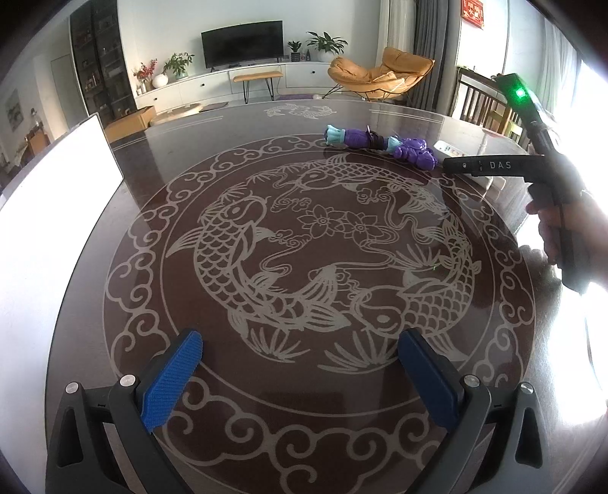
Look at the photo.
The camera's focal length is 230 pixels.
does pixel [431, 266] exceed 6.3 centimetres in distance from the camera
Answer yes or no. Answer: Yes
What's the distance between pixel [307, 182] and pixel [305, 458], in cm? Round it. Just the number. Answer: 20
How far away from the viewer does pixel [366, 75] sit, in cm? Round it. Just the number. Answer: 148
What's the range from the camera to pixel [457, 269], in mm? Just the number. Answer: 139
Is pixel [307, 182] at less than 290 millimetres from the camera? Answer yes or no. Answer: Yes
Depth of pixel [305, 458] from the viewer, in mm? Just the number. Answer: 80
